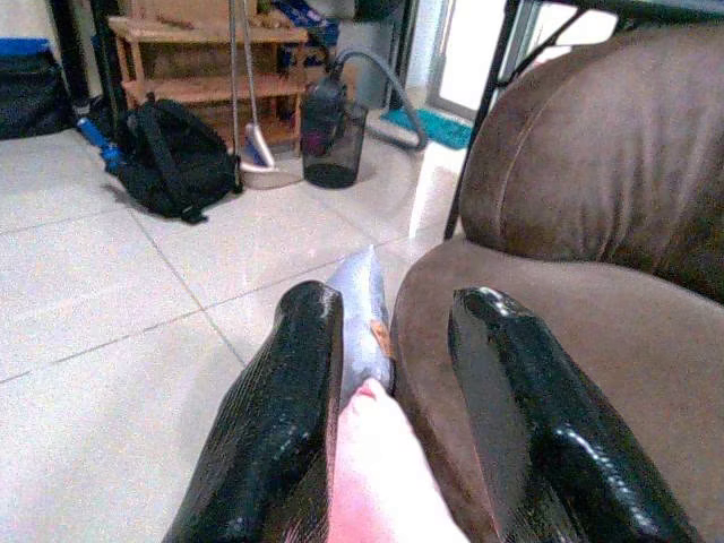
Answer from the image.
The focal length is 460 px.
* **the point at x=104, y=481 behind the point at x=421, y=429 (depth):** 253 millimeters
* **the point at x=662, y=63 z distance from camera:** 615 millimeters
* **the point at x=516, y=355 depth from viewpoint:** 71 millimeters
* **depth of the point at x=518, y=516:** 67 millimeters
